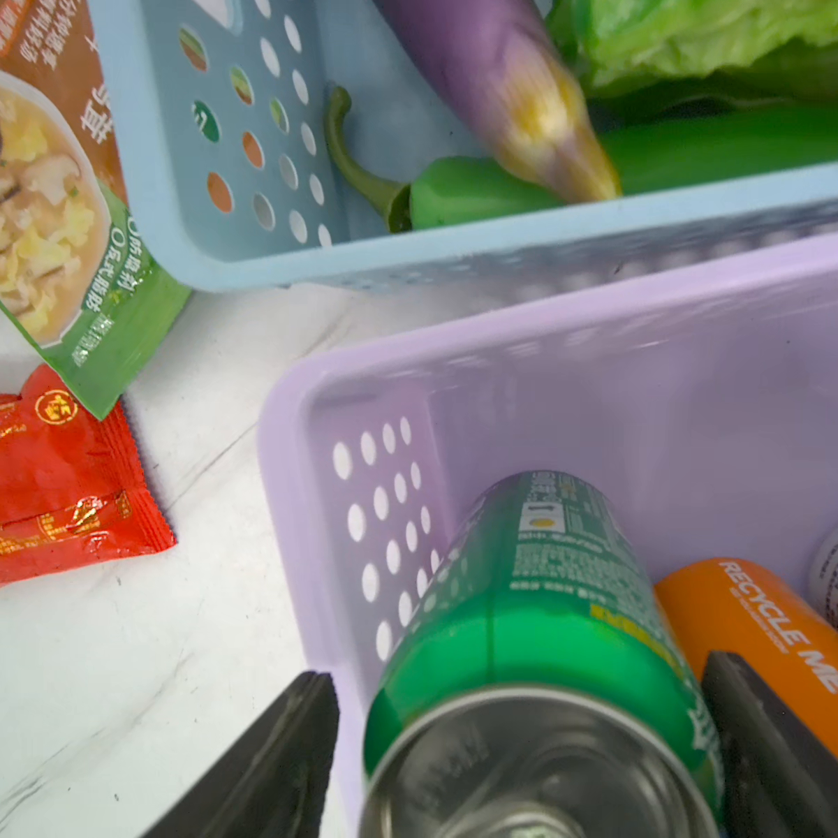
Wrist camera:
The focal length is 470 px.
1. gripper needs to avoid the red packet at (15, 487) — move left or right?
Right.
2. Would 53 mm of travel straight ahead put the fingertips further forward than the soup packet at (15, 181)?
No.
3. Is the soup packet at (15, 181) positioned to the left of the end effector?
Yes.
